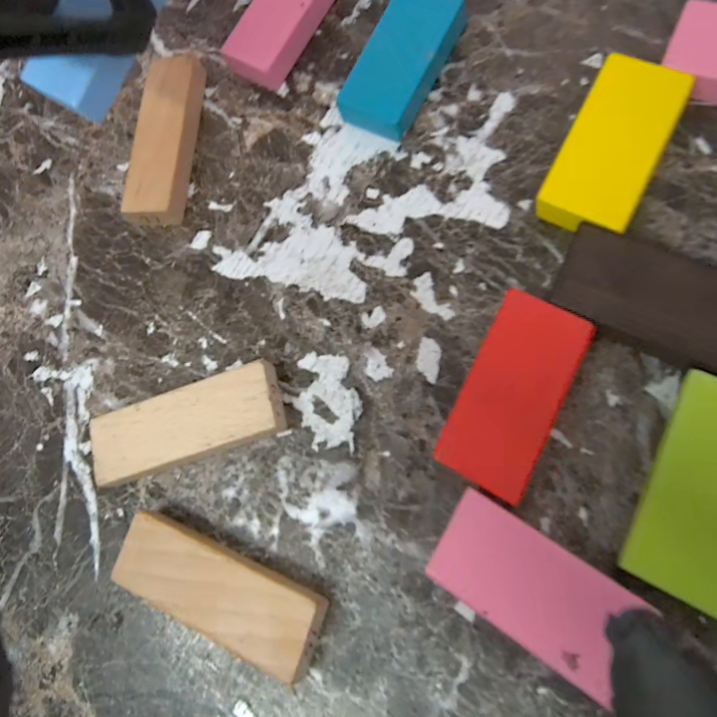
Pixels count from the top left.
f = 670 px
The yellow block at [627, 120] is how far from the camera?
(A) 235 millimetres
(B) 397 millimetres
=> A
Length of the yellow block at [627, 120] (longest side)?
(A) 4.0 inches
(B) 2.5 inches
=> B
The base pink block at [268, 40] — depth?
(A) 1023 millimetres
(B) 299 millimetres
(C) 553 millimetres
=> B
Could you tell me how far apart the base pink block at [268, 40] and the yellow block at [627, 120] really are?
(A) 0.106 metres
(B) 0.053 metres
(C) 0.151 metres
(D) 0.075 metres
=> C
